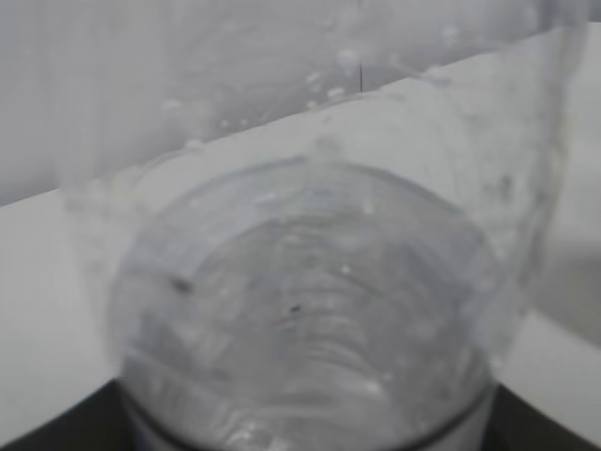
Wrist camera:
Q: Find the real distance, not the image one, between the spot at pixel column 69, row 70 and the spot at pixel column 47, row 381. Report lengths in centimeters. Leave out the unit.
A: 22.9
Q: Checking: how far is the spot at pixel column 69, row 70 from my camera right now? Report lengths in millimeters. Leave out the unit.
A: 336
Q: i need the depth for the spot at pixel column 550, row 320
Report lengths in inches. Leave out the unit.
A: 8.1
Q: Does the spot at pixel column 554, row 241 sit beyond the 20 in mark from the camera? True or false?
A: False
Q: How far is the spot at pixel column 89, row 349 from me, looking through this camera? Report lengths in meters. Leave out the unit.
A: 0.213
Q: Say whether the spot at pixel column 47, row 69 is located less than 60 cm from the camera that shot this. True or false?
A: True
